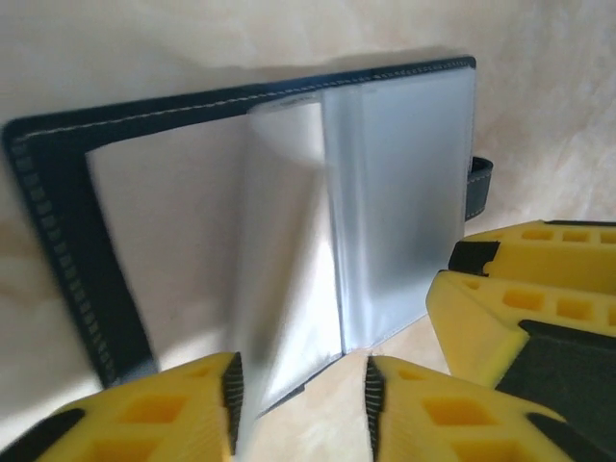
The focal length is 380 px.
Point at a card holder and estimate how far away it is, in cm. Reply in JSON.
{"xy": [136, 188], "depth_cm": 8.8}
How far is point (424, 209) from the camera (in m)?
0.139
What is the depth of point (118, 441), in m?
0.058
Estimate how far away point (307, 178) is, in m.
0.107
